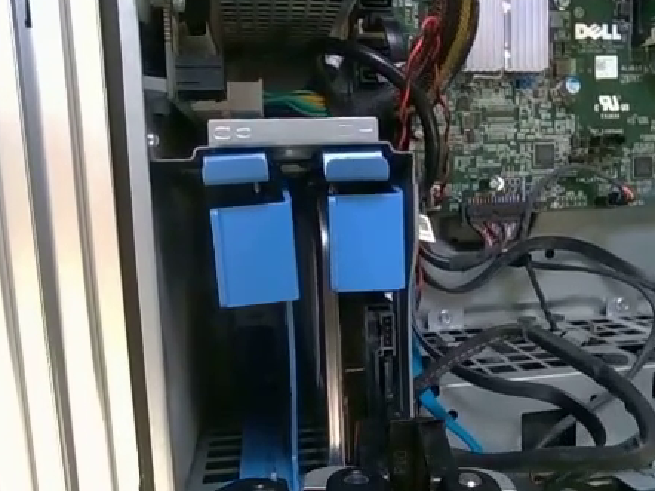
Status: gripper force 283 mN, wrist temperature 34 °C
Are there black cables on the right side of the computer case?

Yes, there are several.

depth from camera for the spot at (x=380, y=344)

16.6 centimeters.

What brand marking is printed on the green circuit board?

The word DELL is printed in white letters on the board.

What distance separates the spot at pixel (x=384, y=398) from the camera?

16.8 centimeters.

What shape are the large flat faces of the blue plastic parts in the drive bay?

Roughly rectangular

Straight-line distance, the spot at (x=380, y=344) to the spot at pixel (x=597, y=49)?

22.8 centimeters.

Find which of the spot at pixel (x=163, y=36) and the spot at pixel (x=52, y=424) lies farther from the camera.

The spot at pixel (x=52, y=424).

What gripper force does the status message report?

283 mN

